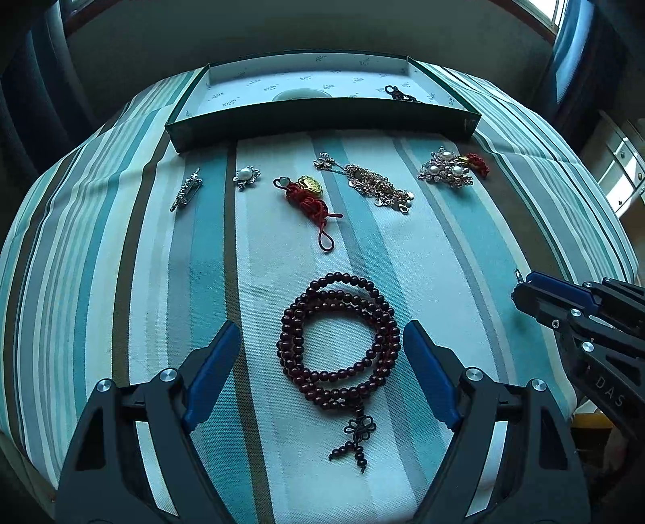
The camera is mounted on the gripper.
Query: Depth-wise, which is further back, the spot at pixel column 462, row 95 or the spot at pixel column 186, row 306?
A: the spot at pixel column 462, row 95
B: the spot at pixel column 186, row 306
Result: A: the spot at pixel column 462, row 95
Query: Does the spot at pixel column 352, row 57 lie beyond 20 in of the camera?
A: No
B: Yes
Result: A: No
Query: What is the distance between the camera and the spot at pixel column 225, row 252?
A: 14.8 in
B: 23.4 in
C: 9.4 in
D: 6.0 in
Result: D: 6.0 in
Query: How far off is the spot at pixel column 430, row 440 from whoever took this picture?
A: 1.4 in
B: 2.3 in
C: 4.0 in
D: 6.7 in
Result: C: 4.0 in
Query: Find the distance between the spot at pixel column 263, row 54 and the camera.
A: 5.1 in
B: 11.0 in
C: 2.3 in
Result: B: 11.0 in
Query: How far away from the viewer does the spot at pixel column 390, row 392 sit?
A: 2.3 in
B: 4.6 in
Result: B: 4.6 in
